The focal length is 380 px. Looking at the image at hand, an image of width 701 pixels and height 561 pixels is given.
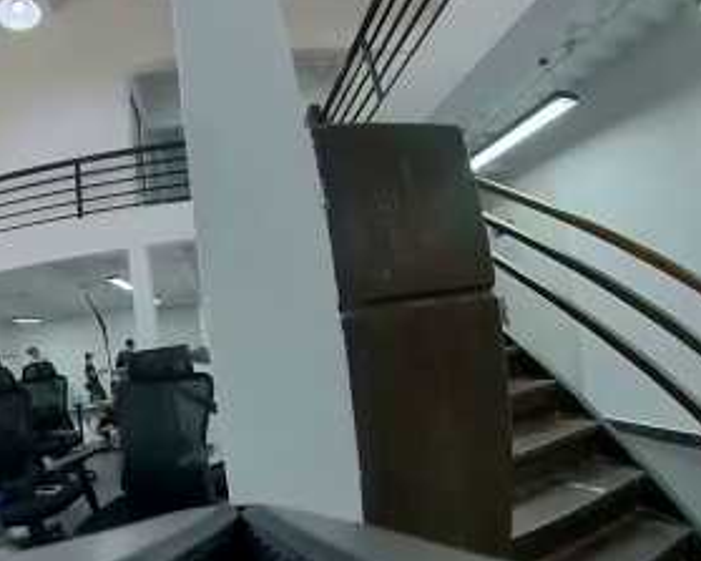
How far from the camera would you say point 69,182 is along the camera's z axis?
3699 mm

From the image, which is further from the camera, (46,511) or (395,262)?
(46,511)

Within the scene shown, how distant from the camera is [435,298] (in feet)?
0.978

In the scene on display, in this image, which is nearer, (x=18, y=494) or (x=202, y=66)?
(x=202, y=66)

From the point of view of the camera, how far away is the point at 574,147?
9.538 ft

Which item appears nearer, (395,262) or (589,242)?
(395,262)

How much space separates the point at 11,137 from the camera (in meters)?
3.483

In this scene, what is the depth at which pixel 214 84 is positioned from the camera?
10.68 inches

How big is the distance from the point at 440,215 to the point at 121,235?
14.063 ft

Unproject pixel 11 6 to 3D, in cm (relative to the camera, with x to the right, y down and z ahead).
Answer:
(-307.4, -288.4, 235.1)

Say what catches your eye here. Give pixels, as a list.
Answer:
- curving staircase [614, 509]

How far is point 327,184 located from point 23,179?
17.088 feet

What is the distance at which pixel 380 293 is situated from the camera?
28.4 centimetres

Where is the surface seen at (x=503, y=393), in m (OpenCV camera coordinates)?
(0.128, 0.089, 0.307)

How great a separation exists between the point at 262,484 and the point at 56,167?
505.6 cm

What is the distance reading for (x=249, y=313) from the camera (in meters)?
0.253

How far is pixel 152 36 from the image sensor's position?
4.164 metres

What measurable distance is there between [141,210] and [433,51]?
129.57 inches
